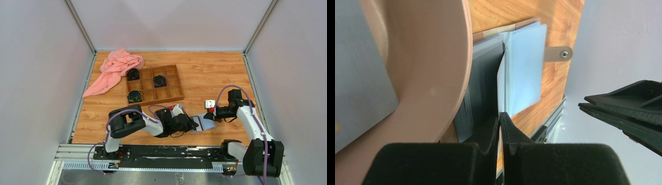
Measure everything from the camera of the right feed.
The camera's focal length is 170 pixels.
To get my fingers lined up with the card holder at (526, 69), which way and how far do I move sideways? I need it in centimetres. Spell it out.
right by three centimetres
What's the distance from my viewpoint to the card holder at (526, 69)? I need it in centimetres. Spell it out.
twenty centimetres
